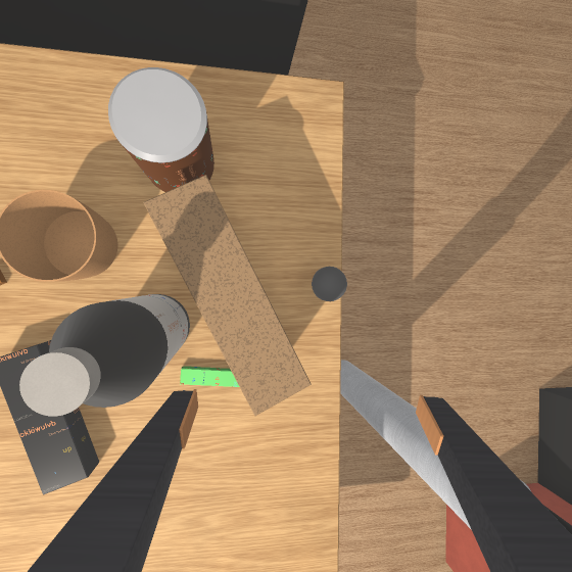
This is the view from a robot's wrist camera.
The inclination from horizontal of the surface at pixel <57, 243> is 0 degrees.
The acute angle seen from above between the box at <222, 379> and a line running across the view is 6 degrees.
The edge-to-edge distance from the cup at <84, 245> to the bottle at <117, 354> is 41 millimetres.
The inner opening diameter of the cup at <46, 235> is 76 millimetres.
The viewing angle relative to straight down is 9 degrees.
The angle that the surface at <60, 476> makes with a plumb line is 90 degrees.
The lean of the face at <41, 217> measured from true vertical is 5 degrees.
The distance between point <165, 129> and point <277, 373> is 210 millimetres.
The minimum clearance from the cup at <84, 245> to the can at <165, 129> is 59 millimetres.
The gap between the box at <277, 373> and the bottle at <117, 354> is 28 millimetres.
